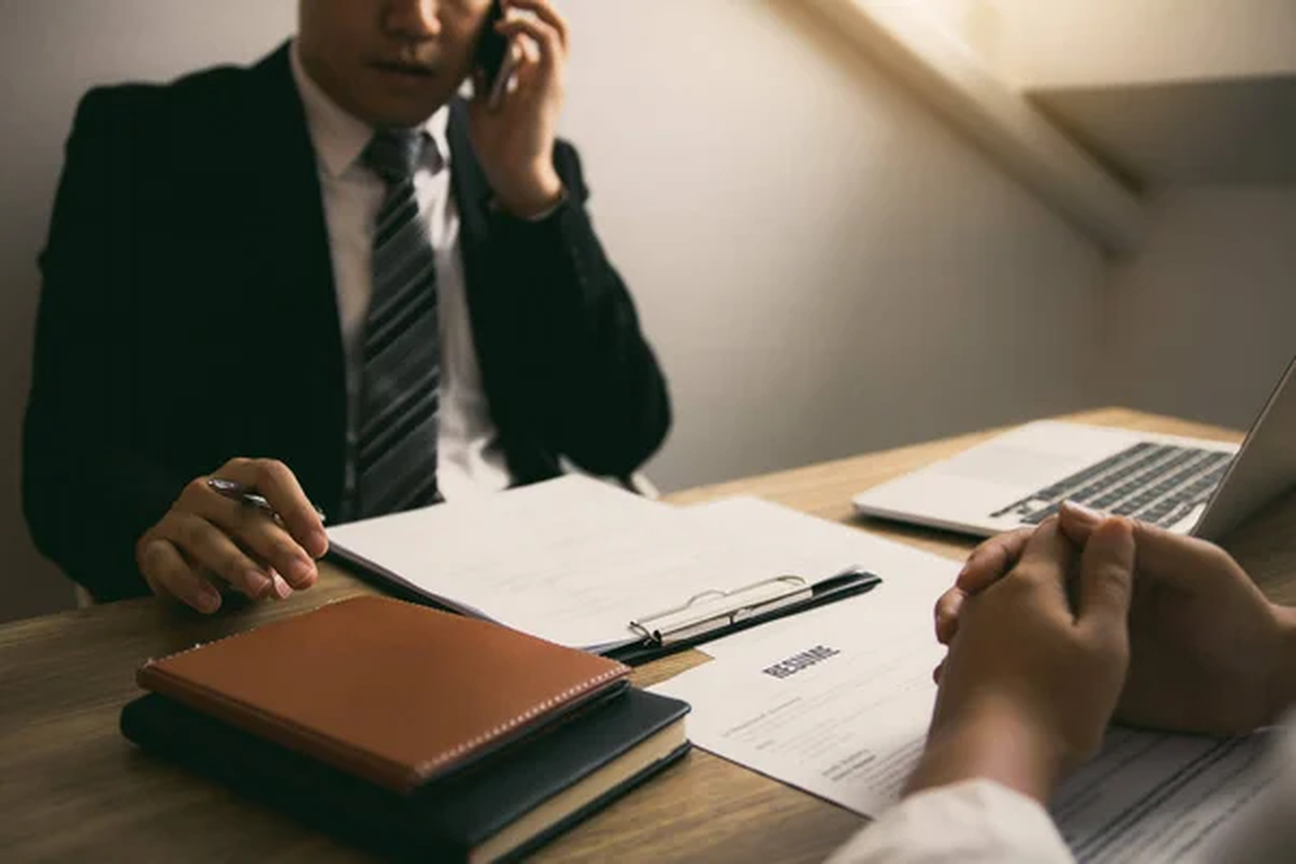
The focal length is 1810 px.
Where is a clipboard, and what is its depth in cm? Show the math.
Position in the image: (664, 623)
Edge pixels: (331, 558), (880, 584)
Size in pixels = sqrt((880 - 331)^2 + (584 - 558)^2) = 550 px
Physical size ≈ 27.8 cm
Depth = focal length * physical size / size in pixels = 1810 * 27.8 / 550 = 91.5 cm
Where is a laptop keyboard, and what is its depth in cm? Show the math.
Position in the image: (1132, 484)
Edge pixels: (992, 515), (1227, 469)
Size in pixels = sqrt((1227 - 992)^2 + (515 - 469)^2) = 239 px
Physical size ≈ 15.2 cm
Depth = focal length * physical size / size in pixels = 1810 * 15.2 / 239 = 115.1 cm
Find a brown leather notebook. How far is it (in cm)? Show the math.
Position in the image: (385, 687)
Edge pixels: (139, 679), (623, 683)
Size in pixels = sqrt((623 - 139)^2 + (683 - 679)^2) = 484 px
Physical size ≈ 20.6 cm
Depth = focal length * physical size / size in pixels = 1810 * 20.6 / 484 = 77.0 cm
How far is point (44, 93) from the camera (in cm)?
137.8
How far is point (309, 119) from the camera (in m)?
1.35
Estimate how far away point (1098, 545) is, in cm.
77.6
